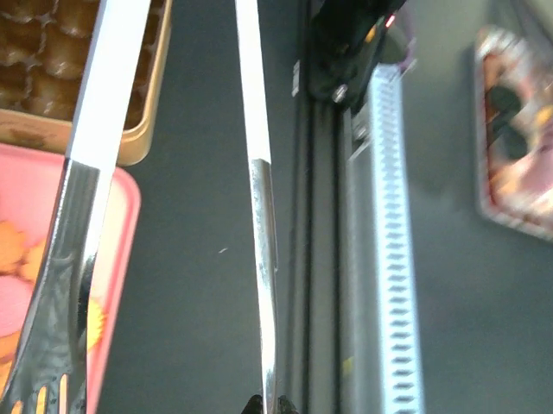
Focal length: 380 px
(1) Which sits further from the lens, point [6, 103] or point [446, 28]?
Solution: point [446, 28]
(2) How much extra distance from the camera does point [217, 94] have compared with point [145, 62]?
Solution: approximately 0.059 m
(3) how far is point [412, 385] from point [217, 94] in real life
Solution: approximately 0.338 m
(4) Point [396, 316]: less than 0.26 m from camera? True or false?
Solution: false
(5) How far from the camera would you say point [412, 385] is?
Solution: approximately 0.341 m
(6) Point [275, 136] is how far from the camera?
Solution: approximately 0.389 m
